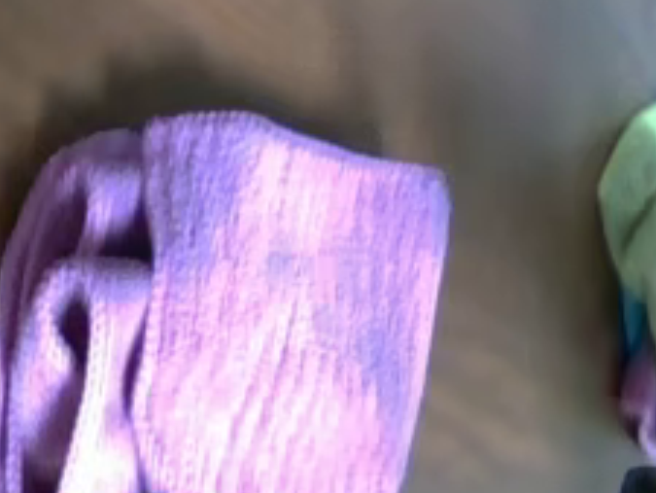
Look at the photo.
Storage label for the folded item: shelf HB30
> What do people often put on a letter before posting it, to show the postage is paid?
A stamp
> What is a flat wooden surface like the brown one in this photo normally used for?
It is normally used for resting or working with things on top of it.
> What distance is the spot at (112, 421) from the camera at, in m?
Approximately 0.187 m.
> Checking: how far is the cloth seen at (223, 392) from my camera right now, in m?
It's roughly 0.212 m from the lens.
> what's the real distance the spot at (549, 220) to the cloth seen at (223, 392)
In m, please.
They're about 0.282 m apart.
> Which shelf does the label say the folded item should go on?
Shelf HB30
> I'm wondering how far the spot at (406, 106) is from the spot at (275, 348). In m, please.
The distance is about 0.145 m.
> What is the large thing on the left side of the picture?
A folded purple-pink cloth
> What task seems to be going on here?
Probably sorting or folding fabric items
